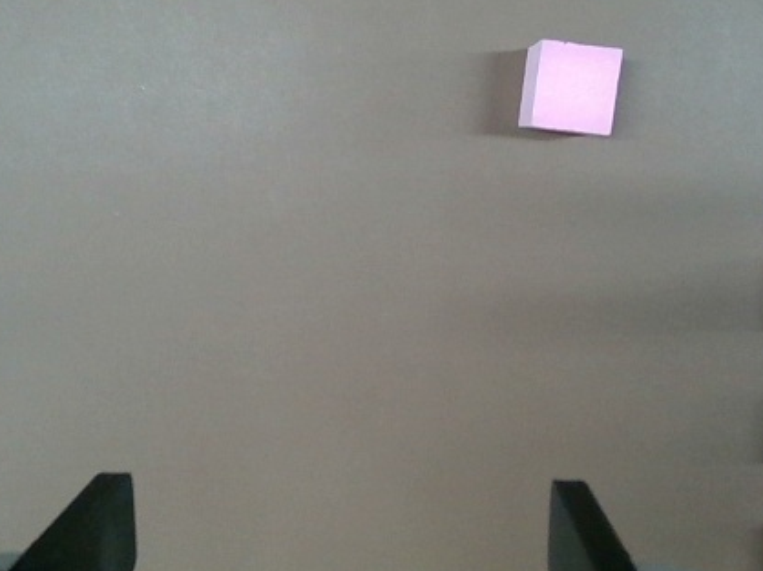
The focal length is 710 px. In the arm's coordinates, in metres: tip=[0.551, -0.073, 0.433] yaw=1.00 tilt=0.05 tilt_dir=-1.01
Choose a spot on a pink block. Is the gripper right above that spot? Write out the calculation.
Pink block: at (570, 79)
Where the gripper would land: (387, 253)
Gap right in the picture ~ 0.137 m
Gap up in the picture ~ 0.134 m
Picture right, in the arm's axes = (cos(yaw), sin(yaw)) = (cos(1.00), sin(1.00)) = (0.540, 0.841)
Picture up, in the arm's axes = (-sin(yaw), cos(yaw)) = (-0.841, 0.540)
Move = gap right * picture right + gap up * picture up = 0.137 * (0.540, 0.841) + 0.134 * (-0.841, 0.540) = (-0.039, 0.188) m
Target = tip + move = (0.551, -0.073) + (-0.039, 0.188) = (0.512, 0.115) m
Distance to move = sqrt((-0.039)**2 + 0.188**2) = 0.192 m
Lined up (within 0.02 m)? 0.192 >= 0.02, so no
